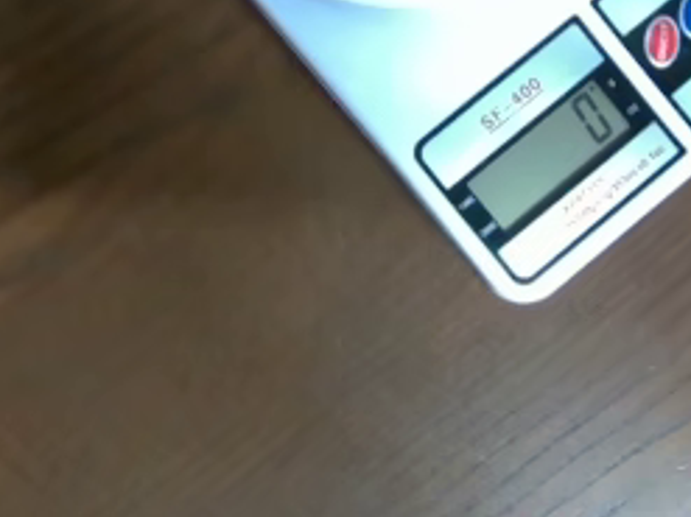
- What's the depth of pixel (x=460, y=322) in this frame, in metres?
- 0.297 metres
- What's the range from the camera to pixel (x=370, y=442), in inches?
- 11.7 inches
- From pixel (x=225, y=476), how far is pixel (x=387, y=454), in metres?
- 0.053 metres
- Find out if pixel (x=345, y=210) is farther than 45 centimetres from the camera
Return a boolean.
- false
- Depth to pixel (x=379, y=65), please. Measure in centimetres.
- 28.3 centimetres
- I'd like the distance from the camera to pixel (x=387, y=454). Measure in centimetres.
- 29.6 centimetres
